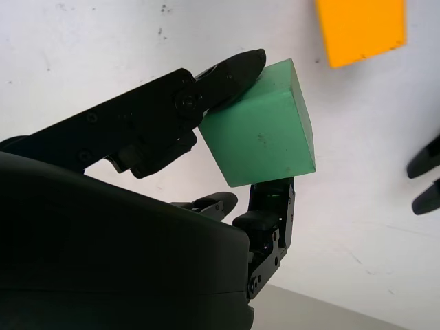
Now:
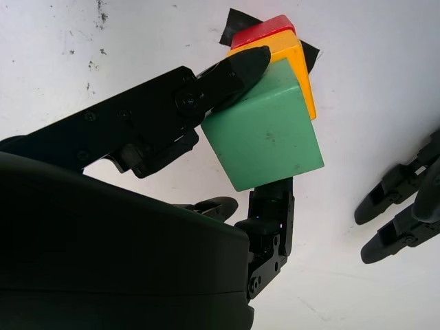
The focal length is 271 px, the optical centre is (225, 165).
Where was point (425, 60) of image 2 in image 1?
out of view
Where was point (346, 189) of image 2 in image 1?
[402, 138]
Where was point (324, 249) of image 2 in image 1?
[374, 201]
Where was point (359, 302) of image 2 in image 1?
[407, 257]
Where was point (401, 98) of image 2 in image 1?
out of view
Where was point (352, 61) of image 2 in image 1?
out of view
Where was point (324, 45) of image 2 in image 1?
out of view
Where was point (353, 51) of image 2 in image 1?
out of view
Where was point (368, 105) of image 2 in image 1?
out of view
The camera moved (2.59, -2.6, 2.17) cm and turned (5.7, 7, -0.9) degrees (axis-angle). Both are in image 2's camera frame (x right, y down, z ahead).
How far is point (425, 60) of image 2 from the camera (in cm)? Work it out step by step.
Same point in image 1: out of view, so can't triangulate
Estimated depth ≈ 23.8 cm
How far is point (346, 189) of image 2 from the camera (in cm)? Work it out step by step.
Same point in image 1: (402, 138)
Lens distortion: small
With the camera's turn undone = (402, 138) rotated by (-5.7, -7, 0.9) degrees = (358, 168)
Shift in y = 168 - 189 = -21 px
Pixels from centre = 168 - 165 = 3 px
Depth = (focal length * move down - pixels from centre * move ahead) / shift = (271 * (-2.6) - 3 * 2.17) / (-21) = (-704.6 - 6.51) / (-21) = -711.11 / (-21) = 33.9 cm
